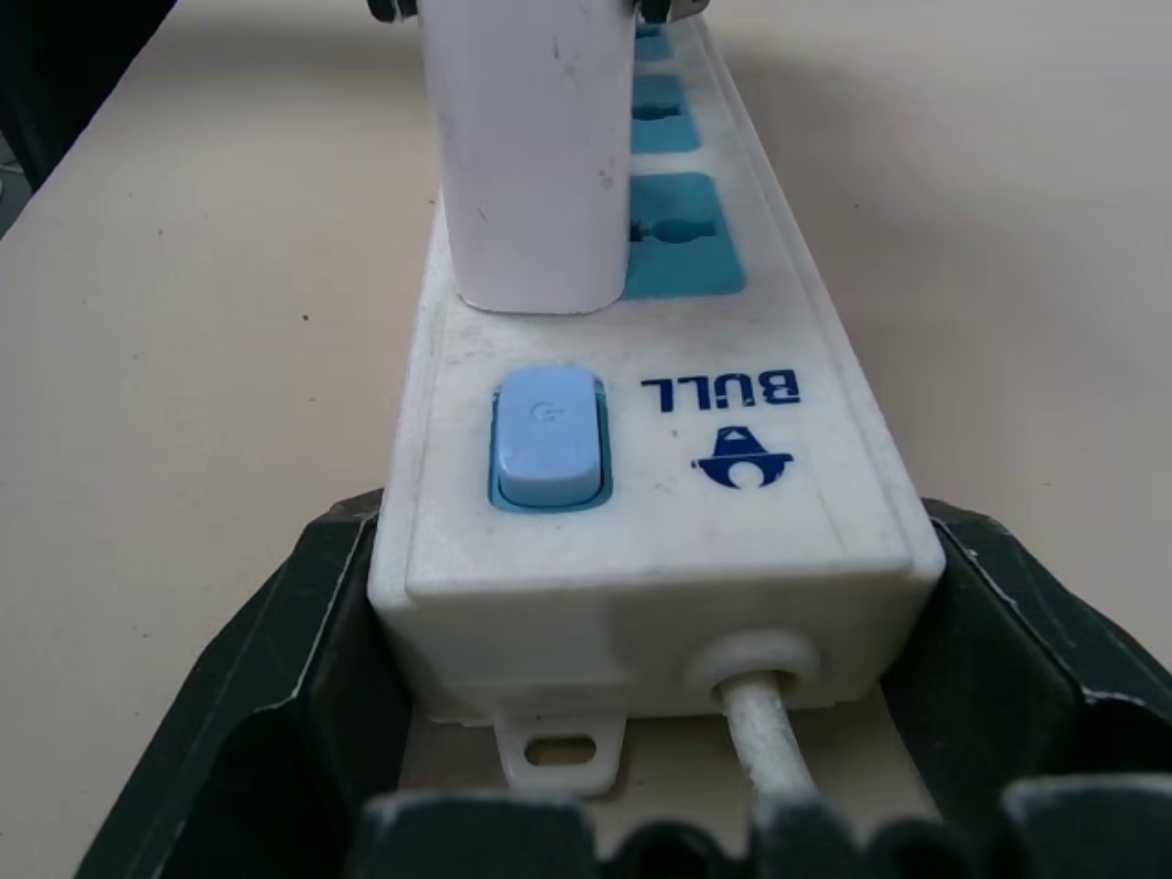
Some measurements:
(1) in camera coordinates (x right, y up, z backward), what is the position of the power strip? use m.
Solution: 0.017, -0.009, -0.070
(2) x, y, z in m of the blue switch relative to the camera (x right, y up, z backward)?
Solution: -0.003, 0.000, -0.075
